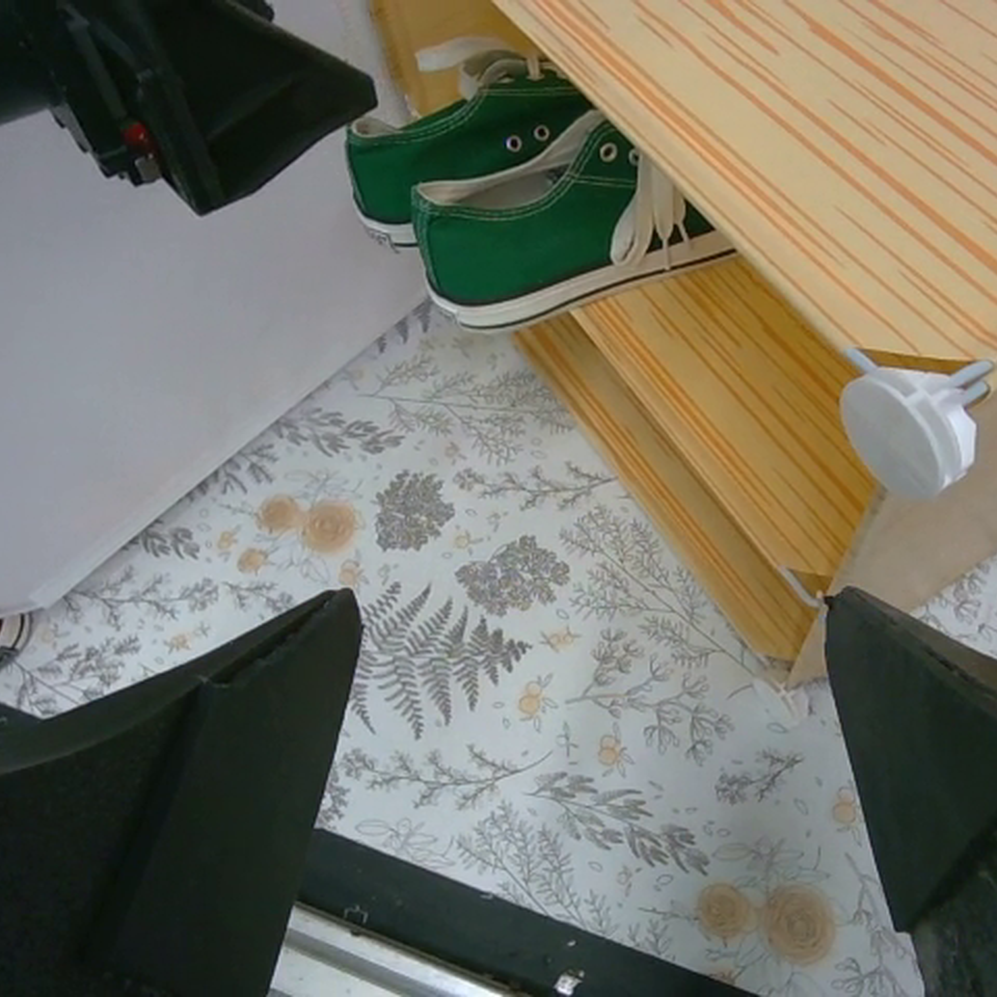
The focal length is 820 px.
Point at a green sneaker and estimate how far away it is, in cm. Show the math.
Location: (582, 223)
Edges: (542, 152), (591, 298)
Size in pixels = sqrt((591 - 542)**2 + (298 - 152)**2) = 154 px
Real size ~ 7.6 cm
Depth = focal length * real size / size in pixels = 820 * 7.6 / 154 = 40.5 cm
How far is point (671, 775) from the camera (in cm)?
47.8
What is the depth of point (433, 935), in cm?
46.2
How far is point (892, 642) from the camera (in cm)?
11.5
